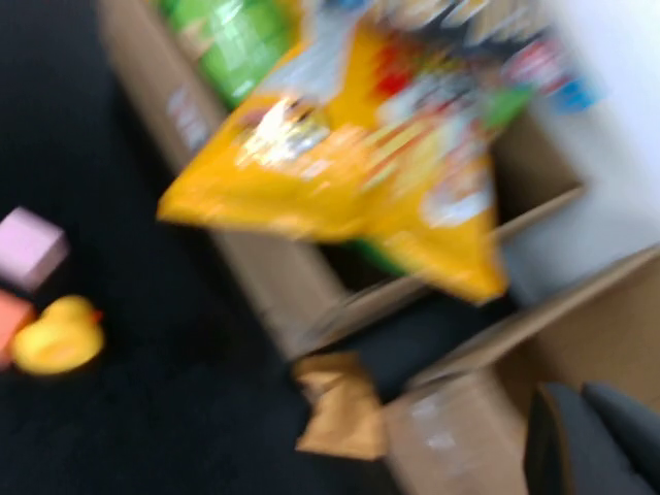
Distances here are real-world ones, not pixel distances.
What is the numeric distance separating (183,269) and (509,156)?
0.956 feet

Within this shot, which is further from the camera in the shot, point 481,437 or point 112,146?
point 112,146

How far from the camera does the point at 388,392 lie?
0.49m

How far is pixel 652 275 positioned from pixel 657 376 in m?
0.08

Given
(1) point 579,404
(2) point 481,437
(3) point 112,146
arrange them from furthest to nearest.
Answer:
1. (3) point 112,146
2. (2) point 481,437
3. (1) point 579,404

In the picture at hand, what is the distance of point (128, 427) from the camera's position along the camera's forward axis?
1.403 ft

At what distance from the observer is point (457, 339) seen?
522 mm

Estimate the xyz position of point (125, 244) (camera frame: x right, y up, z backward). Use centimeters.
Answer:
(-15.3, 1.2, -47.3)

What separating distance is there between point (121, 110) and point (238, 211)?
26.5 cm

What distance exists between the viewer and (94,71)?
51.9 centimetres

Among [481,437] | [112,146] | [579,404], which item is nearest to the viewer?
[579,404]

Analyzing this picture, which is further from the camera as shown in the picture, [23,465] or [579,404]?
[23,465]

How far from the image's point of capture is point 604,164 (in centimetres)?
47.8

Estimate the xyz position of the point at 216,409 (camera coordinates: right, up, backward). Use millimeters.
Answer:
(-80, -106, -447)

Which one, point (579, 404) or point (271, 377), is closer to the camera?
point (579, 404)

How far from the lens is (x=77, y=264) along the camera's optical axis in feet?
1.50

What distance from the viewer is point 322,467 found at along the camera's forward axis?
45.2 centimetres

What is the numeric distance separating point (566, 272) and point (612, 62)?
18.5cm

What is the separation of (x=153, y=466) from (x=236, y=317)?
120mm

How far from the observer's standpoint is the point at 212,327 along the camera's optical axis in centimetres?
46.9

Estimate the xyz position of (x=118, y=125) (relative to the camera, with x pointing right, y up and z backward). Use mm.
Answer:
(-169, 110, -508)

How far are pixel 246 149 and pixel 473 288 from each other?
5.48 inches

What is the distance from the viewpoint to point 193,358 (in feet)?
1.50
